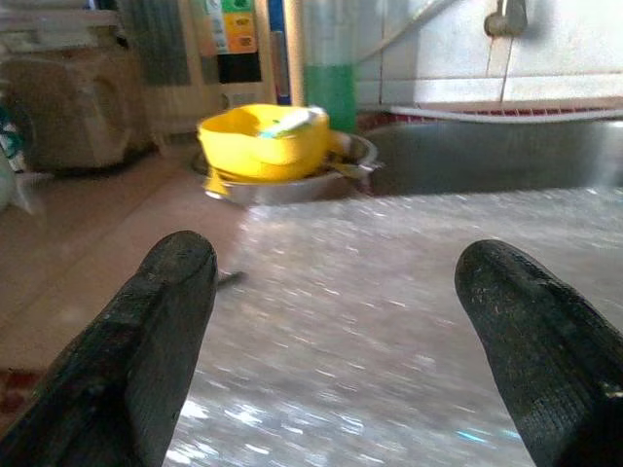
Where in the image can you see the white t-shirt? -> I can't answer that: there isn't a white t-shirt in the photo.
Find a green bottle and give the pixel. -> [331, 68]
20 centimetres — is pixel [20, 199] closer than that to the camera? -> Nope.
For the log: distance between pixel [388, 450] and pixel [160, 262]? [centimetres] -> 10 centimetres.
